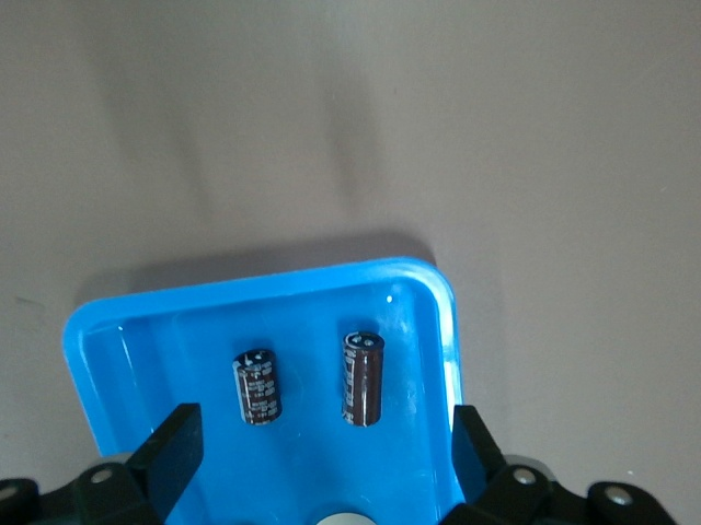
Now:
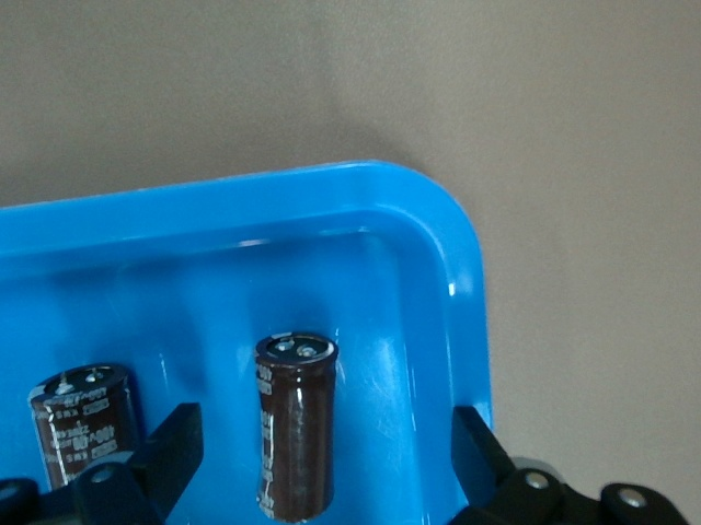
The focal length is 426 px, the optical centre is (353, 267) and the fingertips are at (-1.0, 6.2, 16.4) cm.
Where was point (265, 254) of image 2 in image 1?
[343, 294]
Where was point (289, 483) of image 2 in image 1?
[361, 407]
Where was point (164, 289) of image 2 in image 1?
[289, 313]
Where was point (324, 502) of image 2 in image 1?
[377, 417]
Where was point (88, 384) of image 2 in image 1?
[258, 360]
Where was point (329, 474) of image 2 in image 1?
[379, 403]
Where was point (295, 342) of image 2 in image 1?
[362, 338]
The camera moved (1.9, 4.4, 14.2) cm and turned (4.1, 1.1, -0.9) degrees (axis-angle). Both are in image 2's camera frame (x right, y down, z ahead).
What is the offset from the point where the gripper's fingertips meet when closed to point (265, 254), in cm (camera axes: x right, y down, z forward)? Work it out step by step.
Match in image 1: (343, 294)
Lens distortion: small
Corrected for the turn = (343, 294) rotated by (-4.1, -1.1, 0.9) degrees = (334, 325)
Disparity in y = 325 - 254 = 71 px
Pixels from centre = 325 - 267 = 58 px
Depth = (focal length * move down - pixels from centre * move ahead) / disparity = (426 * 4.4 - 58 * 14.2) / 71 = (1874.4 - 823.6) / 71 = 1050.8 / 71 = 14.8 cm
Right of the camera = (x - centre x) * depth / focal length = (265 - 353) * 14.8 / 426 = -3.1 cm
Down from the camera = (y - centre y) * depth / focal length = (254 - 267) * 14.8 / 426 = -0.5 cm
From the fingertips = (right, down, depth) - fingertips = (-3.1, -0.5, 14.8) - (-1.0, 6.2, 16.4) = (-2.1, -6.7, -1.6) cm
If I closed now, would that point be between the fingertips? no
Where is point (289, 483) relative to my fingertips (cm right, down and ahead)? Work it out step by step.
Match in image 1: (361, 407)
Lens distortion: small
Corrected for the turn = (361, 407) rotated by (-4.1, -1.1, 0.9) degrees = (350, 442)
Disparity in x = 350 - 289 = 61 px
Pixels from centre = 350 - 353 = -3 px
Depth = (focal length * move right - pixels from centre * move ahead) / disparity = (426 * 1.9 - (-3) * 14.2) / 61 = (809.4 - (-42.6)) / 61 = 852 / 61 = 14.0 cm
Right of the camera = (x - centre x) * depth / focal length = (289 - 353) * 14.0 / 426 = -2.1 cm
Down from the camera = (y - centre y) * depth / focal length = (483 - 267) * 14.0 / 426 = 7.1 cm
From the fingertips = (right, down, depth) - fingertips = (-2.1, 7.1, 14.0) - (-1.0, 6.2, 16.4) = (-1.1, 0.9, -2.4) cm
If I closed now, would that point be between the fingertips? maybe
